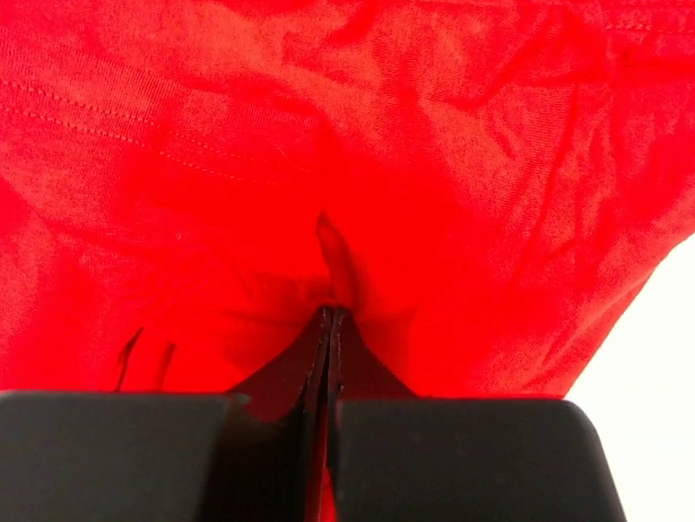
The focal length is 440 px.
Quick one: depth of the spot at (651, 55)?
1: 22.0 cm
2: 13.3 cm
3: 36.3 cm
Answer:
2
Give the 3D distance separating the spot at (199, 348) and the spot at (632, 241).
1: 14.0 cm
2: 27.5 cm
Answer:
1
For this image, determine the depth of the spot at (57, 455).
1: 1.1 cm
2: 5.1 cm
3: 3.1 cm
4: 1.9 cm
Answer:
3
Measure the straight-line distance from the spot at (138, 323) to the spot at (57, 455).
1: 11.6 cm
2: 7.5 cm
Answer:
1
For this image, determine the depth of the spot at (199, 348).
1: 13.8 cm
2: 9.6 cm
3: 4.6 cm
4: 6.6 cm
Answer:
1
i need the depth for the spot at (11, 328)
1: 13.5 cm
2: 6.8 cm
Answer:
1
